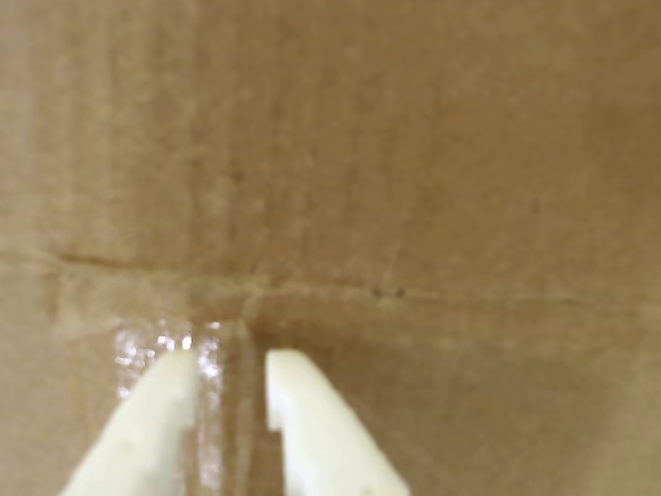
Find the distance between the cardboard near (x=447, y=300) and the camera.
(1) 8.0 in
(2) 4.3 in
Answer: 2
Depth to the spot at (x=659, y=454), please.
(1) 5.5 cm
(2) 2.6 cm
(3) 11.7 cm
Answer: 3
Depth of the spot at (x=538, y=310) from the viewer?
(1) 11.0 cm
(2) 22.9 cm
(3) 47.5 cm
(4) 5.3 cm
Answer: 1
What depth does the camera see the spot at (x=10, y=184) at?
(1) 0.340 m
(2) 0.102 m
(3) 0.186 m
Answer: 2
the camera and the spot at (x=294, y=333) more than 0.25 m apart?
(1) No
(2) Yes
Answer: 1
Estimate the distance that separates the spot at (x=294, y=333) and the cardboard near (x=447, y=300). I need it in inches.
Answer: 0.7 in
